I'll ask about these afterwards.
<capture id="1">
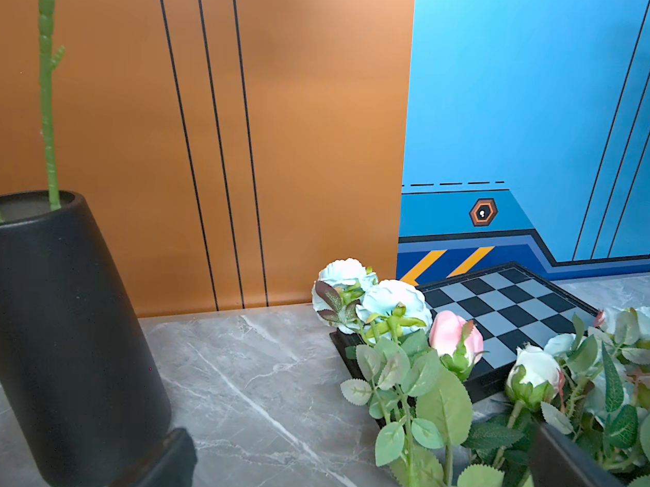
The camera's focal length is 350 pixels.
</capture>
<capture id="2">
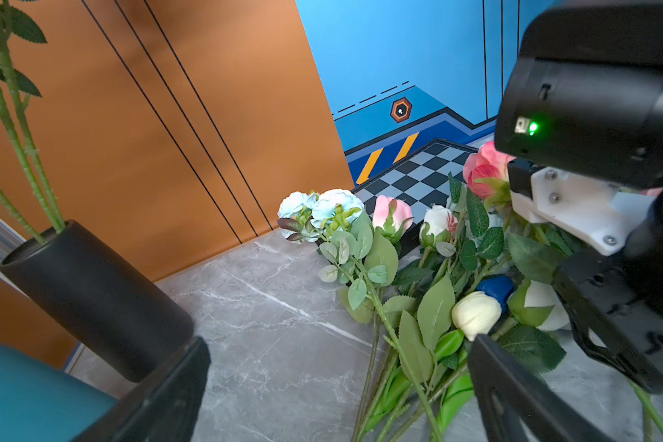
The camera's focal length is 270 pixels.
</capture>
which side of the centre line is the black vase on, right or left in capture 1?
Left.
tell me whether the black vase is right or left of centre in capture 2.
Left.
